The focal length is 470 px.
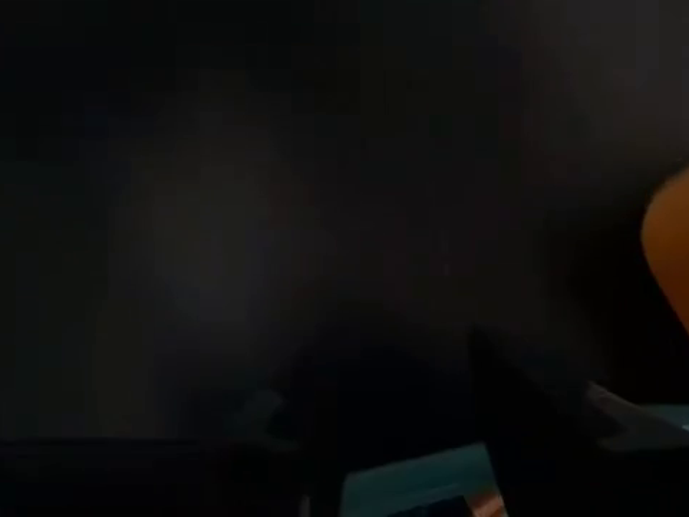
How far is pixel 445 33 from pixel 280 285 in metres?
0.111

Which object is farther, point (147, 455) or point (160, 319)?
point (160, 319)

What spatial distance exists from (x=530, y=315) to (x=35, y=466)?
0.484ft

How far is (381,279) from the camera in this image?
15.7cm

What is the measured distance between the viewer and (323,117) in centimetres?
16.6

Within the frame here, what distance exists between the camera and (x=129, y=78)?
0.167 metres

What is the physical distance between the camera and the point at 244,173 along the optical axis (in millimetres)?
162

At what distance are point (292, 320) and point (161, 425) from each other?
0.170 feet

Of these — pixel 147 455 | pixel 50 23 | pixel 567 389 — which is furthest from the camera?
pixel 50 23

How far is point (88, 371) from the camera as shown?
15.0cm

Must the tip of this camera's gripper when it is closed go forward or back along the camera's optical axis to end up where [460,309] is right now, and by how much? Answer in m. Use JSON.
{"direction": "forward", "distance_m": 0.048}

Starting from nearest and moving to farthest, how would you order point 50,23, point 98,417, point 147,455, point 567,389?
point 147,455, point 567,389, point 98,417, point 50,23

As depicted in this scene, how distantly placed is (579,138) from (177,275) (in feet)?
0.491

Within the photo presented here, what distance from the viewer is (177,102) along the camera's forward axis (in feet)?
0.544

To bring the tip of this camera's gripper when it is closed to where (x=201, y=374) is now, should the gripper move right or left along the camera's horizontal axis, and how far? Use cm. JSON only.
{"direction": "left", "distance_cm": 6.1}

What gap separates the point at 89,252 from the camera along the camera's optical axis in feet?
0.514

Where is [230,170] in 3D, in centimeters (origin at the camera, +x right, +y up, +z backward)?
(-3.9, 3.0, -16.2)

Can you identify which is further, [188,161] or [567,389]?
[188,161]

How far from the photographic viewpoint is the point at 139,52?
168mm

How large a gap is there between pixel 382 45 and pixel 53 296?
0.142 meters

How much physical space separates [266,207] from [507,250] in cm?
8.4

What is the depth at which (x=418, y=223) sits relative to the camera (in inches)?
6.32

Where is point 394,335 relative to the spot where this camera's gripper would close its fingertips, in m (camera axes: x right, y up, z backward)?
(0.001, -0.006, -0.046)

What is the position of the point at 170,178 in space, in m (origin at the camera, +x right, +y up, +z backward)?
(-0.059, 0.027, -0.161)

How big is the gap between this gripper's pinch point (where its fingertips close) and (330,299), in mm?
51

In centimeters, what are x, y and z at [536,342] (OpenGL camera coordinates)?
(6.5, -2.8, -15.5)
